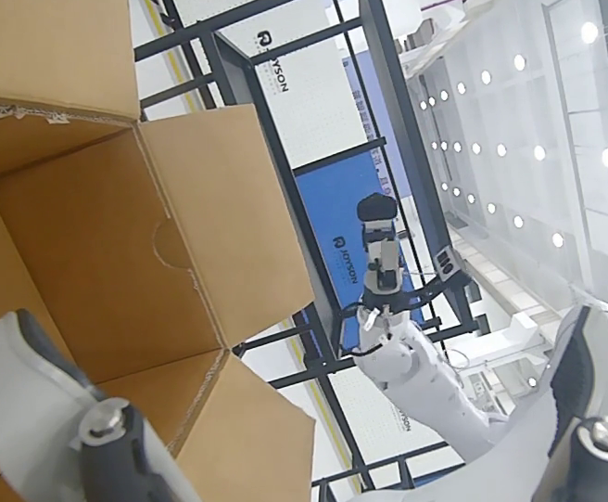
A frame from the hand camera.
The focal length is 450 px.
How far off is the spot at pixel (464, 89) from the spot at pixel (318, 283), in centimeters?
692.6 centimeters or so.

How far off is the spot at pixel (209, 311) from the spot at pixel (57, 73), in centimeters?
23.2 centimeters or so.

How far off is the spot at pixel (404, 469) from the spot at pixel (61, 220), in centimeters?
157.0 centimeters or so.

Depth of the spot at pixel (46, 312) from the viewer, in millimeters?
The depth is 458 millimeters.

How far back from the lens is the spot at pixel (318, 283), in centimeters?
120.4 centimeters.

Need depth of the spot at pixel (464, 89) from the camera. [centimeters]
Roughly 706.0 centimeters from the viewpoint.

